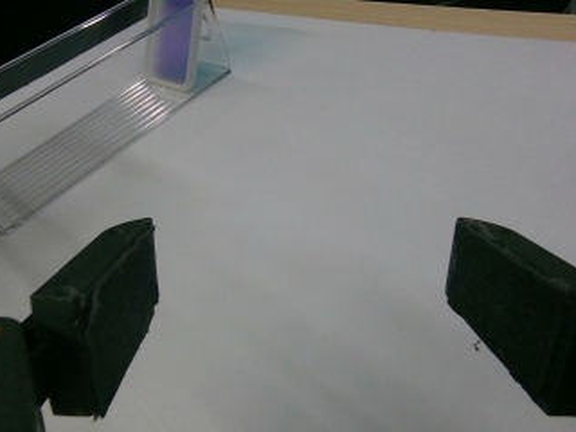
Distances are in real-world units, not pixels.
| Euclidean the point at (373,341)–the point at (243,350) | 6.1cm |
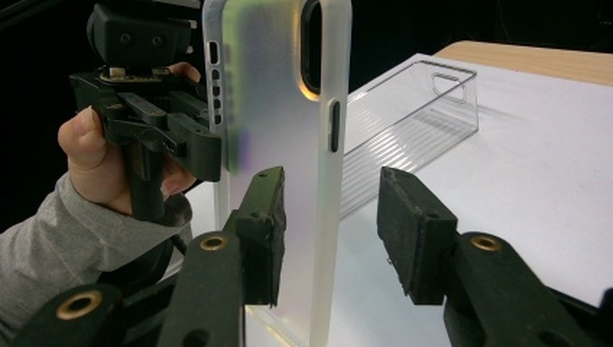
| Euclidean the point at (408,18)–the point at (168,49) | 139.6cm |
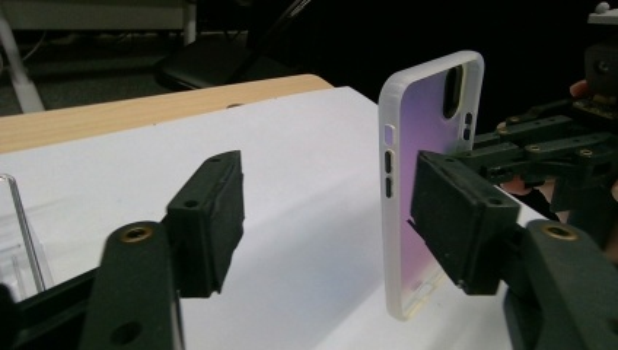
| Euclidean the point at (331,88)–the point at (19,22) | 139.0cm |
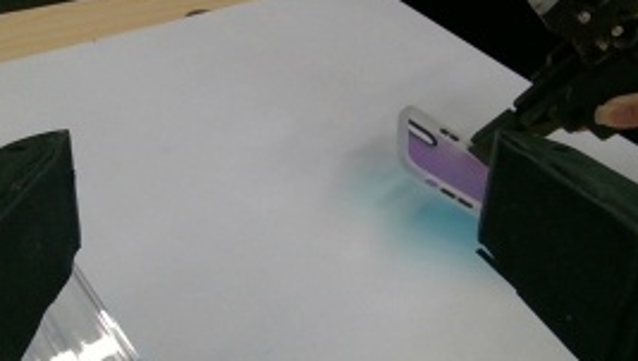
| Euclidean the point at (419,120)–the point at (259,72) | 16.0cm |
